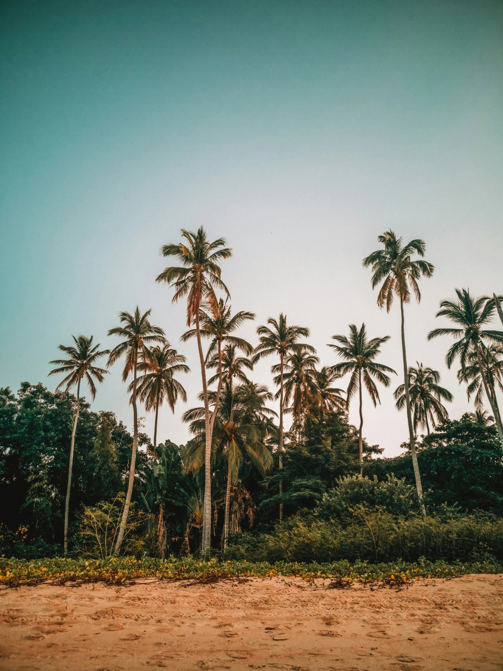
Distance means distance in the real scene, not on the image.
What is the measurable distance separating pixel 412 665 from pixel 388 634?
1.02 m

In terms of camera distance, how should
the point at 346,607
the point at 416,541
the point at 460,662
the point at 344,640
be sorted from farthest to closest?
the point at 416,541 → the point at 346,607 → the point at 344,640 → the point at 460,662

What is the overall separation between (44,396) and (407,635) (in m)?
31.1

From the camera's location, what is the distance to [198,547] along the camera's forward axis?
21375 mm

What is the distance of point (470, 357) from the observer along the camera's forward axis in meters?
24.6

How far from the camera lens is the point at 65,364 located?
2716 cm

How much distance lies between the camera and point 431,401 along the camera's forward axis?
30.5 meters

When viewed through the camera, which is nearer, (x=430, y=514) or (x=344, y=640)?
(x=344, y=640)

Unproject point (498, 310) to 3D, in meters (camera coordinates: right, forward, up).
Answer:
(13.81, 20.86, 1.41)

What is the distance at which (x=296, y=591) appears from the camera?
7066 mm

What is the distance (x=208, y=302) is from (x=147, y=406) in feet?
32.9

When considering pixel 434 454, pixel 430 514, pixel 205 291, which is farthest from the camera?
pixel 434 454

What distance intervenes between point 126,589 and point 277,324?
2052cm

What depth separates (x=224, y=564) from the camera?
34.4 ft

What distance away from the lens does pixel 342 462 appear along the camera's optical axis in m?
21.8

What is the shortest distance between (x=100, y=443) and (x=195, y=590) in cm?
2259

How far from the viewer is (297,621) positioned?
5.29m

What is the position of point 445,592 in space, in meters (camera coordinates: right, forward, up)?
(3.44, 6.62, -4.56)

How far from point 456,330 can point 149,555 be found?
21899 mm

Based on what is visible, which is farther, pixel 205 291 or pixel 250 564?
pixel 205 291

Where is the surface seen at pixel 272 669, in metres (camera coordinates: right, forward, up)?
(0.21, 3.70, -3.31)

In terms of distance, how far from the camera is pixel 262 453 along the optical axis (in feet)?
67.8

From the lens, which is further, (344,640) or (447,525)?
(447,525)
